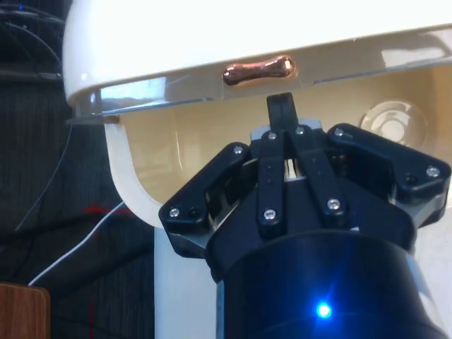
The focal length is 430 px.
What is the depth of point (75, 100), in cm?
29.3
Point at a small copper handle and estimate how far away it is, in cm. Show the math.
Position in the image: (280, 66)
Endpoints: (223, 76), (294, 64)
Apparent span = √((294 - 223)² + (76 - 64)²) = 72 px
Actual span ≈ 4.2 cm
Distance = focal length · actual span / apparent span = 430 · 4.2 / 72 = 25.1 cm
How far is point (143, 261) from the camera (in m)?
1.47
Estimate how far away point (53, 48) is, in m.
1.36
